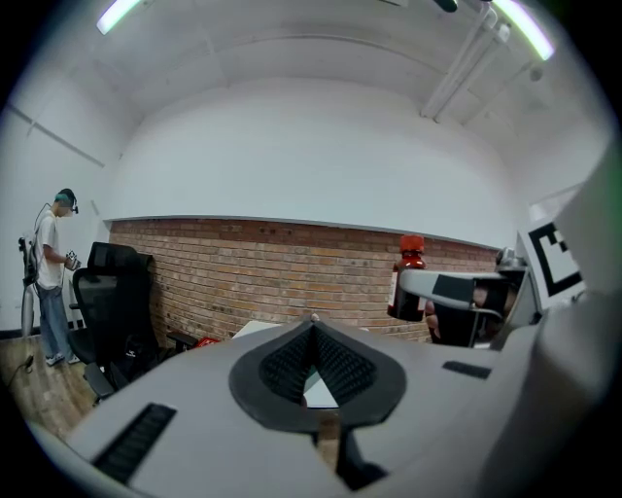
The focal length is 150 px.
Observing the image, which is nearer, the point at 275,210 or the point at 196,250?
the point at 275,210

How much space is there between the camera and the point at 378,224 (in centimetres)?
86.2

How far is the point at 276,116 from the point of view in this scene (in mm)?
943

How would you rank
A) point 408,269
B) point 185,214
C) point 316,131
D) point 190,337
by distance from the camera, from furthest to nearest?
point 316,131 → point 185,214 → point 190,337 → point 408,269

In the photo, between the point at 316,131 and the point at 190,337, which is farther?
the point at 316,131

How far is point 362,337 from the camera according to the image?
3.08 inches

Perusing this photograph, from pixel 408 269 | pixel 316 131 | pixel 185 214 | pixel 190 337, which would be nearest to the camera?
pixel 408 269

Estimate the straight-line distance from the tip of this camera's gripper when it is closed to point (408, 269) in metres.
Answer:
0.11

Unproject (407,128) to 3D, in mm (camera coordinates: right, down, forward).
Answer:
(823, -1027, 907)

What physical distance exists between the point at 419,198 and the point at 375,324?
0.95 metres

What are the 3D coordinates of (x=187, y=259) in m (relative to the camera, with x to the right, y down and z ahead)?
(-0.978, 0.080, 0.956)

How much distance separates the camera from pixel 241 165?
0.89m

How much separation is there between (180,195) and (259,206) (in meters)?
0.70

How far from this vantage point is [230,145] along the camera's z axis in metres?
0.91

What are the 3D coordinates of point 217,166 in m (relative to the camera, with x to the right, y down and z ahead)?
(-0.690, -0.606, 0.889)

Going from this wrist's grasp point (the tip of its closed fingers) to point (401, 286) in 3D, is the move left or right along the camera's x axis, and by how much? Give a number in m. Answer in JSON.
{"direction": "right", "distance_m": 0.090}

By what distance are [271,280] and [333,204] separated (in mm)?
633

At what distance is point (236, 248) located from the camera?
0.97m

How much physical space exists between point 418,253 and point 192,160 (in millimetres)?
1507

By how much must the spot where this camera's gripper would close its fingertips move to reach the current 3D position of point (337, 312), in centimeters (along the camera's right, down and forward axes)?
(17.1, 37.6, 82.6)

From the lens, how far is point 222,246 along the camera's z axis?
0.97m

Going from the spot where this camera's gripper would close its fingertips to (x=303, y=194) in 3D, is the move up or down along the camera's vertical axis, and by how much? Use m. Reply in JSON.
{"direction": "up", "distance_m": 0.393}

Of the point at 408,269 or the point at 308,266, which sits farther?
the point at 308,266

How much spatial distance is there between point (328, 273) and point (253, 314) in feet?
1.94

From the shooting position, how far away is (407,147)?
89.7 centimetres

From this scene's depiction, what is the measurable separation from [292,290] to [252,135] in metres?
1.19

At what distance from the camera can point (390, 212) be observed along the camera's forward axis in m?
0.87
